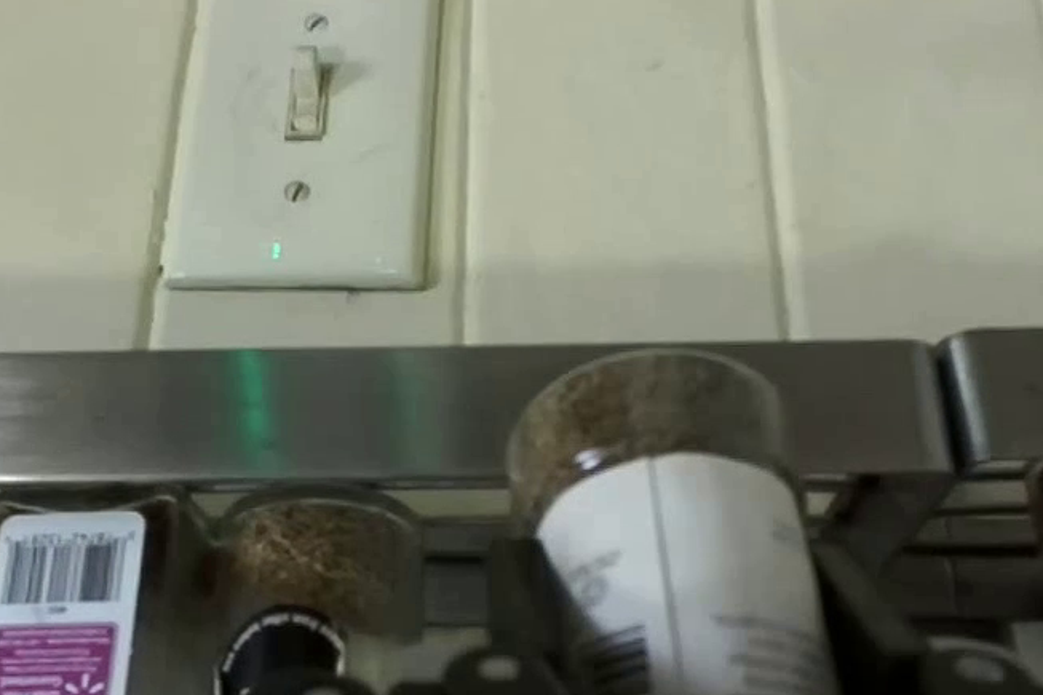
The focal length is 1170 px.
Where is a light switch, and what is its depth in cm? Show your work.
Pixel: (317, 47)
Opposite edges: (180, 118), (430, 131)
Size in pixels = sqrt((430 - 180)^2 + (131 - 118)^2) = 250 px
Actual size ≈ 7.2 cm
Distance = focal length * actual size / size in pixels = 1170 * 7.2 / 250 = 33.7 cm
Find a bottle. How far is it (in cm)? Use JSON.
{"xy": [657, 502], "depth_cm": 14.9}
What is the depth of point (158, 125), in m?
0.334
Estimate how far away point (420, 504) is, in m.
0.243
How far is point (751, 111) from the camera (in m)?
0.326
